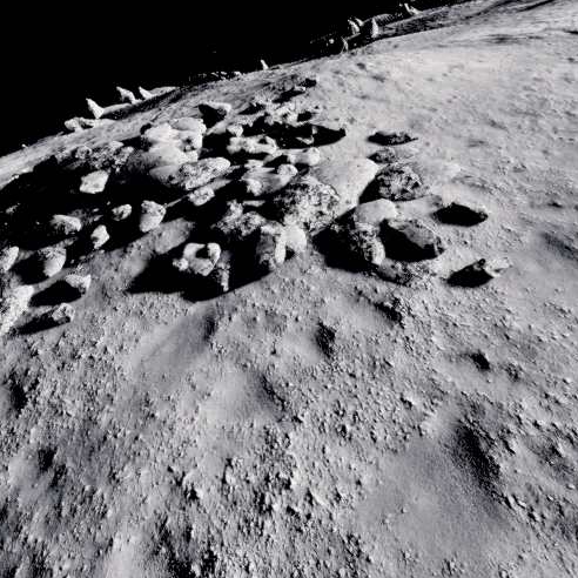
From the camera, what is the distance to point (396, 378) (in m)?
4.77

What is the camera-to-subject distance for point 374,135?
10.4 metres

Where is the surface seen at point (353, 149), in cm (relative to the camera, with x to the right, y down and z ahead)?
(164, -352, 988)

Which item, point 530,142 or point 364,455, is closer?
point 364,455

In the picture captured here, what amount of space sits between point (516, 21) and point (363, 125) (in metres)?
26.2

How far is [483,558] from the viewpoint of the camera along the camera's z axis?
3049 millimetres

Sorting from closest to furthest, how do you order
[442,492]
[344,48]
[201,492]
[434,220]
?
[442,492]
[201,492]
[434,220]
[344,48]

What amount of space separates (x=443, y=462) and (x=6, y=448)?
5.75 metres

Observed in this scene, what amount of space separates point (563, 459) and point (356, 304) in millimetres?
3141

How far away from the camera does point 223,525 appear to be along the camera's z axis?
374 cm

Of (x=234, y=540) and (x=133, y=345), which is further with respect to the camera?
(x=133, y=345)

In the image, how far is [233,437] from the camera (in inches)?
177

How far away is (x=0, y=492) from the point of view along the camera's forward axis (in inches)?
184

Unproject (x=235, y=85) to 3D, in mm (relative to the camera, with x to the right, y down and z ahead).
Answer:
(-5253, -19954, 38763)

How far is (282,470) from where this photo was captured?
4.09 meters

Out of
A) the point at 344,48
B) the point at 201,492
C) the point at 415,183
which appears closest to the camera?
the point at 201,492

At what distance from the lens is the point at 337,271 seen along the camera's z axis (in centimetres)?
647

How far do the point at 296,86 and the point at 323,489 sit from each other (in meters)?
14.6

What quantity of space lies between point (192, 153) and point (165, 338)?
20.1 feet

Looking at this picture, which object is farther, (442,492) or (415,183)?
(415,183)

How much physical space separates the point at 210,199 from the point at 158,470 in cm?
606

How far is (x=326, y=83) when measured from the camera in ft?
47.9

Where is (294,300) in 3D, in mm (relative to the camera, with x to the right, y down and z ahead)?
(90, 203, 6193)
